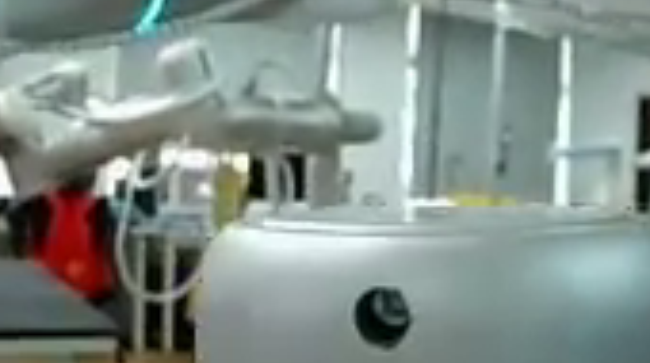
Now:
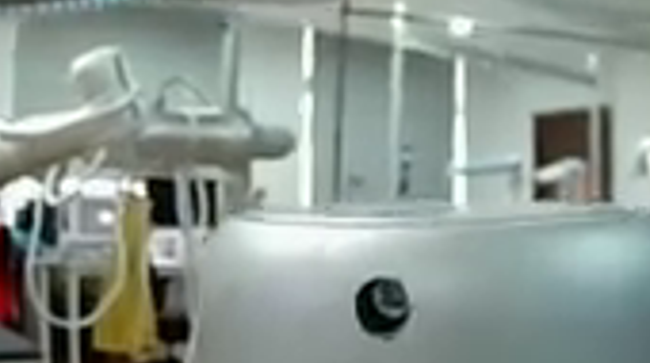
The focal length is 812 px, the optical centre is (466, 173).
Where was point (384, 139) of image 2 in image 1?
[483, 120]
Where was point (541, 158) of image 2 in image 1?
[643, 142]
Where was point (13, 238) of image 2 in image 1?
[111, 209]
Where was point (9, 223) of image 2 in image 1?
[108, 194]
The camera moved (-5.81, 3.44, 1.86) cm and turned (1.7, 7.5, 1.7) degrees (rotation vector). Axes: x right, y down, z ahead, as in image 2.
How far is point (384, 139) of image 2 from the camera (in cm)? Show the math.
Match in image 1: (483, 120)
Lens distortion: small
Without the rotation = (483, 120) rotated by (-1.7, -7.5, -1.7) degrees = (375, 145)
Disparity in x = 375 - 384 = -9 px, too small to triangulate
Depth by eye ≈ 485.0 cm
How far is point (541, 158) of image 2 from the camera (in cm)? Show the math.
Match in image 1: (643, 142)
Lens distortion: small
Without the rotation = (643, 142) rotated by (-1.7, -7.5, -1.7) degrees = (533, 163)
Disparity in x = 533 - 541 = -8 px, too small to triangulate
Depth by eye ≈ 520.8 cm
